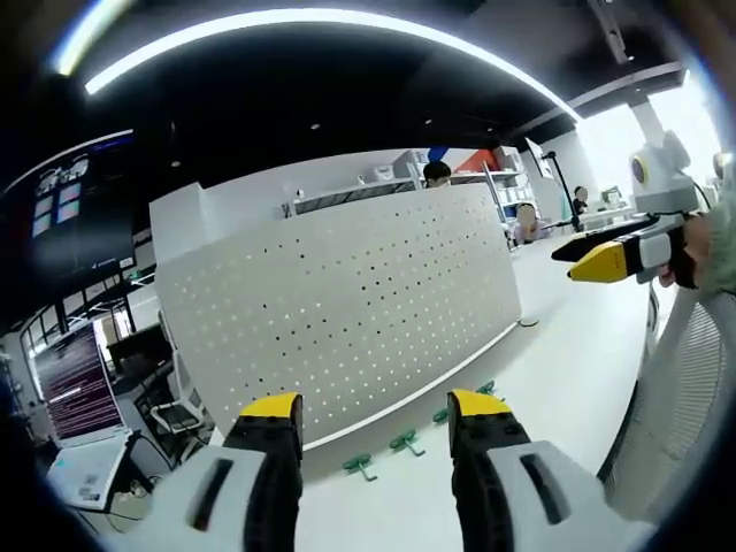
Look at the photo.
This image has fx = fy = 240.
**Say the depth of the spot at (345, 427).**
~36.6 cm

**Now find how far the spot at (504, 124) is from the spot at (345, 427).**
~504.7 cm

**Compute the depth of the spot at (504, 124) in camera coordinates.**
~336.3 cm

**What's the distance from my viewpoint to the spot at (304, 477)?**
~26.5 cm

**Camera distance of the spot at (467, 406)?**
~9.0 cm

**Estimate the camera's range to the spot at (316, 128).**
~237.4 cm

**So how far is the spot at (467, 406) from the spot at (300, 222)?**
~33.6 cm

**the spot at (395, 280) further than 19 cm from cam
Return a boolean.**
true

